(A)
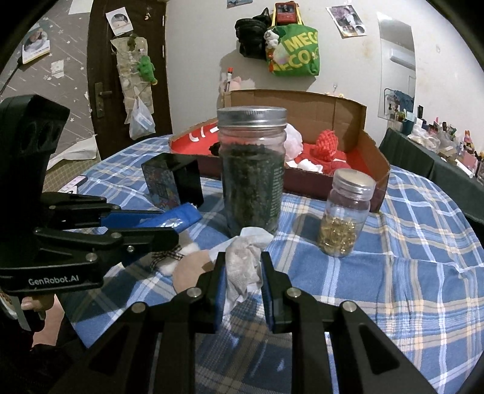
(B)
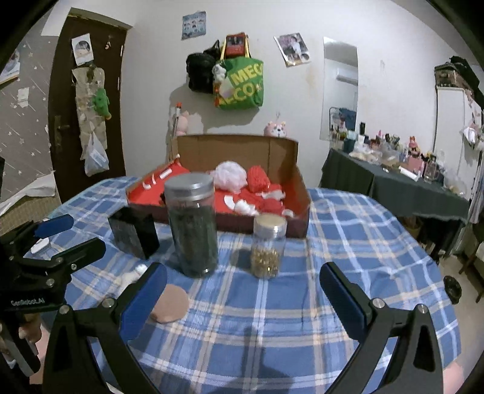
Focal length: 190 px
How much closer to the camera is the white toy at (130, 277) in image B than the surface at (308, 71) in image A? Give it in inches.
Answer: 25.6 inches
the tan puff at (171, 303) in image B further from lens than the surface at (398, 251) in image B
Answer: no
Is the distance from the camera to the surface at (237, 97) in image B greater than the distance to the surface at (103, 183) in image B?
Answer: yes
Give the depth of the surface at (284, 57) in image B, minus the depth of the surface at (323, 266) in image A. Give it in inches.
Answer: 32.5 inches
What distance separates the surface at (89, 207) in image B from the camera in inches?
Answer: 15.1 inches
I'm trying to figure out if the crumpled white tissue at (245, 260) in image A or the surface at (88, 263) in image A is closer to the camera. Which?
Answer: the surface at (88, 263) in image A
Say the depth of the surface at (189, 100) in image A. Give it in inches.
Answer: 54.1 inches
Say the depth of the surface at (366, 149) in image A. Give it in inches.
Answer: 11.6 inches
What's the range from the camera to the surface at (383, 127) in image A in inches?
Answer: 36.3 inches
